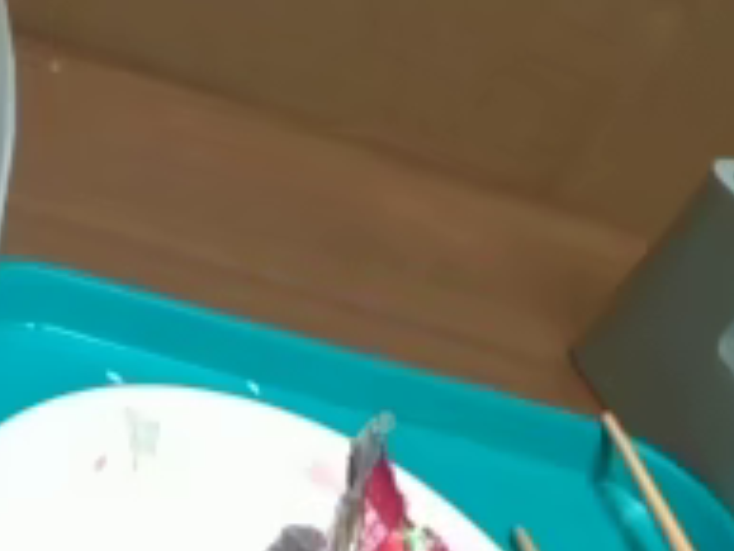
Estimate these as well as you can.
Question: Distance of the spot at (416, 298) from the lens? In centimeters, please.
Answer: That's 54.2 cm.

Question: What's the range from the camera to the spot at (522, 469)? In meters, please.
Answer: Around 0.461 m.

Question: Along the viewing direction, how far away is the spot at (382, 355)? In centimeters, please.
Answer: Close to 49.0 cm.

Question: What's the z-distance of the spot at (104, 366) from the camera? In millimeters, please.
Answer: Estimated at 397 mm.

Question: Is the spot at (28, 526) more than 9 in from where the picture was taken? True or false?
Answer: True.

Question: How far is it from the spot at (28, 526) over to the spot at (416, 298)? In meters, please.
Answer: Straight line: 0.261 m.

